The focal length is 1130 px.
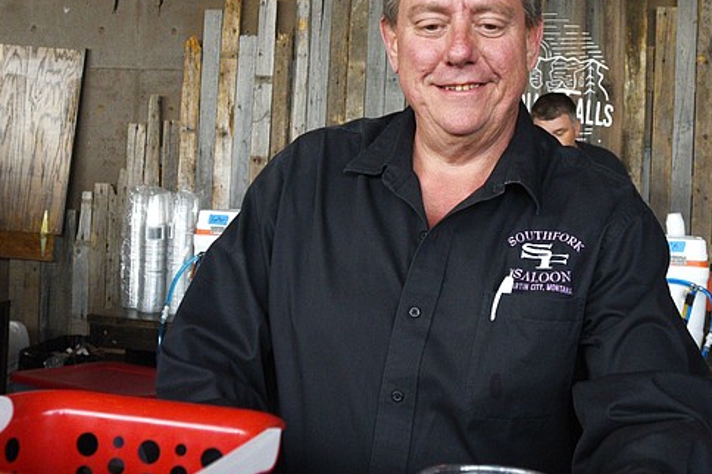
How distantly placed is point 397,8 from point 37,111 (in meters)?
4.57

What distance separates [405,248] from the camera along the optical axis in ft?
5.21

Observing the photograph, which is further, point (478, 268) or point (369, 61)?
point (369, 61)

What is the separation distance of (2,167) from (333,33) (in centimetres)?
193

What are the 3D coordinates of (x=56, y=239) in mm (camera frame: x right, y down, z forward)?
(-1511, 5, 5884)

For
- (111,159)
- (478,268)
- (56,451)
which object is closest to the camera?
(56,451)

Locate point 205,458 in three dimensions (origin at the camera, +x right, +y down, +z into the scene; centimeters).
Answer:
(-13, 19, 98)

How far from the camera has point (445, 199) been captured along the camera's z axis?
1657 mm

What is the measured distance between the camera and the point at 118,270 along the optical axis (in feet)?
18.8

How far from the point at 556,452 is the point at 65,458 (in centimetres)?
77

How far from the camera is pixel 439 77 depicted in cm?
158

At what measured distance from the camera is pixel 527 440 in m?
1.53

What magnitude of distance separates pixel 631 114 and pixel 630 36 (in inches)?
13.7

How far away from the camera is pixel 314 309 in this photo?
1.58 meters

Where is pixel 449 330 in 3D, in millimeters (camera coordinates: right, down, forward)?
(127, 125, 1521)

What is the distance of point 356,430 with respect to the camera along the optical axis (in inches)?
61.2

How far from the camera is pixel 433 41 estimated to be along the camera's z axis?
1.57 meters

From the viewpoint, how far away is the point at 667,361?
142cm

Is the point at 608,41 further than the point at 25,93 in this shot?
No

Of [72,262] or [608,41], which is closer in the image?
[608,41]

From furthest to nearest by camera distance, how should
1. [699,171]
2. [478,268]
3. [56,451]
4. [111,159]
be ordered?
[111,159] > [699,171] > [478,268] > [56,451]

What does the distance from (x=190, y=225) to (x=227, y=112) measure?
1.36 m

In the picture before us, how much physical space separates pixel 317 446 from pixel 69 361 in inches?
132
